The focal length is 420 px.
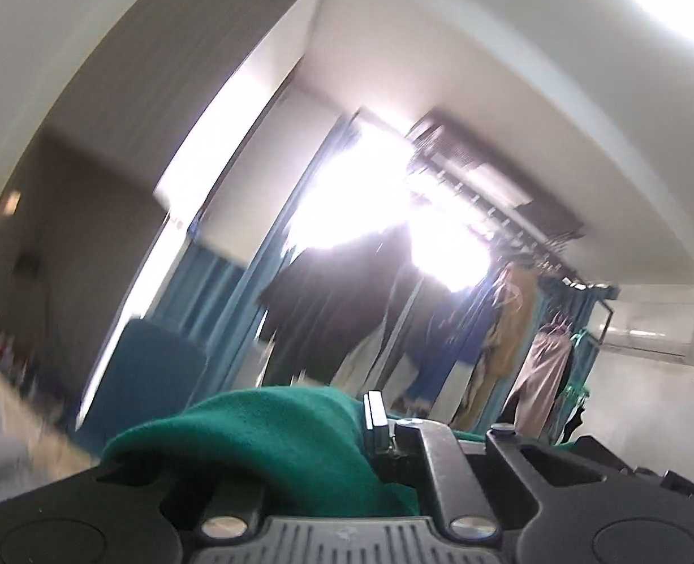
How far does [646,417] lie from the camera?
2.174 metres

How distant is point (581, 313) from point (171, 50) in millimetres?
2774

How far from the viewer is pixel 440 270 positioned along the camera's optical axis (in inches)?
89.32

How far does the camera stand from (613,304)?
2744 millimetres

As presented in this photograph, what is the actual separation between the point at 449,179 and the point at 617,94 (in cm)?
108.5

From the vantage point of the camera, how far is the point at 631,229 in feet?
7.341

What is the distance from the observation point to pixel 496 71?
177.4 centimetres

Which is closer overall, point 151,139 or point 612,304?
point 151,139

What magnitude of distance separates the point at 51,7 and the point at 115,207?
879 millimetres

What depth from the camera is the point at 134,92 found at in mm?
1222

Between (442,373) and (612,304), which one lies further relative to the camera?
(612,304)

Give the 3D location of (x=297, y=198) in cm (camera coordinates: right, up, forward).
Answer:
(-30.7, 52.4, 264.7)

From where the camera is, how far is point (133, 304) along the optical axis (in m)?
1.788

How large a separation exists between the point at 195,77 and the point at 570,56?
61.73 inches

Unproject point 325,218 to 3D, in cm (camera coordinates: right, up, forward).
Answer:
(-12.8, 38.3, 255.8)

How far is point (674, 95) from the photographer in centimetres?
137.7

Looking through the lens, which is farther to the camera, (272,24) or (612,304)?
(612,304)

